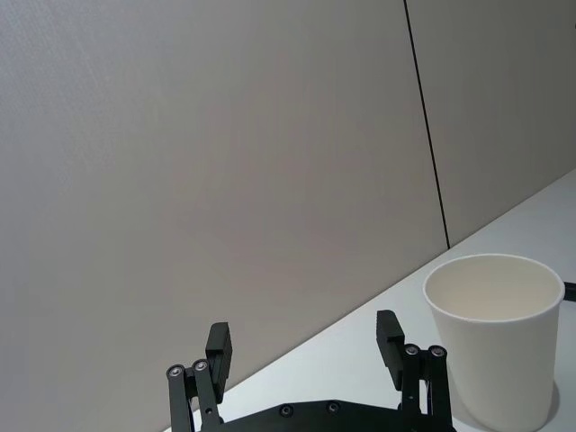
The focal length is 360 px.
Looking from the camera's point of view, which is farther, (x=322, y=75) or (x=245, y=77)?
(x=322, y=75)

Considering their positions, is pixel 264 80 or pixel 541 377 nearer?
pixel 541 377

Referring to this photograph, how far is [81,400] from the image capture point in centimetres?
32.4

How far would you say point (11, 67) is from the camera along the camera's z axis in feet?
0.90

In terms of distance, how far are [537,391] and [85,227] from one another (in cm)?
37.4

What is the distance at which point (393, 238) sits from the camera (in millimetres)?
481

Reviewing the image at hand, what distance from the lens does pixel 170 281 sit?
34.9 cm

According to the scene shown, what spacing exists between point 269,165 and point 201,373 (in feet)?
0.84

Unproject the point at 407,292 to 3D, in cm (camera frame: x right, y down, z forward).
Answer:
(15.5, 10.8, 46.7)

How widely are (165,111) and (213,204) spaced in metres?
0.10

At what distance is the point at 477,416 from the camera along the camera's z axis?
0.28m

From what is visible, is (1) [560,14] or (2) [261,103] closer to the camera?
(2) [261,103]

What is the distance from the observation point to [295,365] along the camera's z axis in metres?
0.40

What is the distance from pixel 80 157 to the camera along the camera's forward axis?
0.987 feet

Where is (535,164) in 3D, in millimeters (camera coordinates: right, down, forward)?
(428, -82, 613)

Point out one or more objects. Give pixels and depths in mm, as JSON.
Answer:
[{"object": "cup", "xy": [496, 342], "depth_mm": 225}]

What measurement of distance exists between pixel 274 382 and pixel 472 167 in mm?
419

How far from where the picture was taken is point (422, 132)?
1.574 feet
